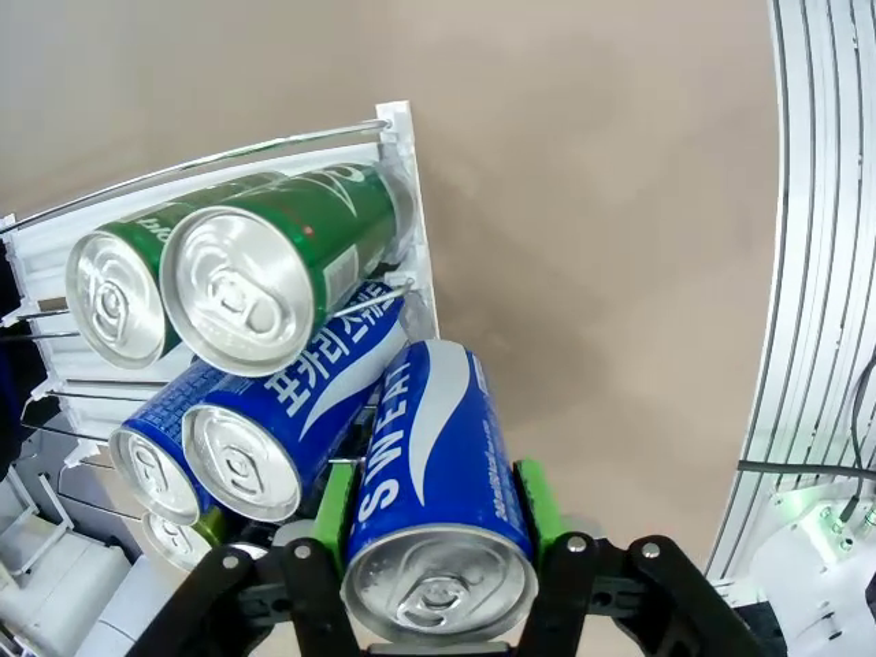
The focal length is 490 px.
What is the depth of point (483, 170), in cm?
24.6
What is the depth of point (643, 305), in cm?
26.4
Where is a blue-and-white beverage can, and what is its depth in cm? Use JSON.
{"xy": [431, 479], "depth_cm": 11.9}
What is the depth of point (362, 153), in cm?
24.2
